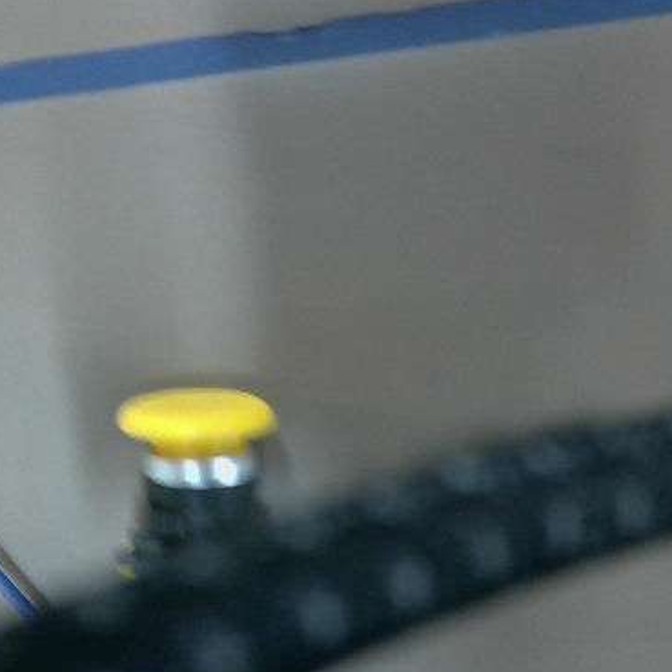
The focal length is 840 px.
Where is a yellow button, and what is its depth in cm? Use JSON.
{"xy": [184, 423], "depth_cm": 20.3}
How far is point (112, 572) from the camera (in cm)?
24.4
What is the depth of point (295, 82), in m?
0.223
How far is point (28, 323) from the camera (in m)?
0.233
